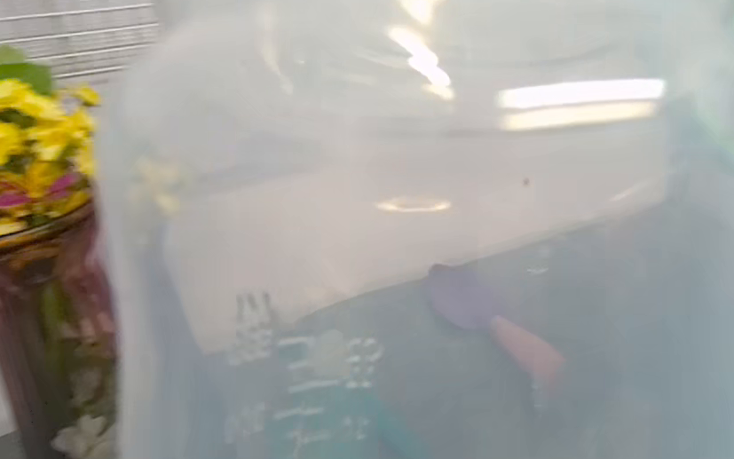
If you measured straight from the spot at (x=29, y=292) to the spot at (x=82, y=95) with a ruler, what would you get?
99 mm or so.
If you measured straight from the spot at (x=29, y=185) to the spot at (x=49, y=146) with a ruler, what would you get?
20 mm or so.
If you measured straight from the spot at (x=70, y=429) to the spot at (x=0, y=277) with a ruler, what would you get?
95 mm or so.
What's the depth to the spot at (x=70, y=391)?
Somewhere near 356 mm.
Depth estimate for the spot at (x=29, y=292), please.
331 mm.
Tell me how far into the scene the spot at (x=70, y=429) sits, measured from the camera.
The depth is 360 mm.
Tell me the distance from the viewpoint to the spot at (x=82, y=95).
341 mm from the camera.
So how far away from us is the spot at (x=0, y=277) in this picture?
It's about 321 mm away.
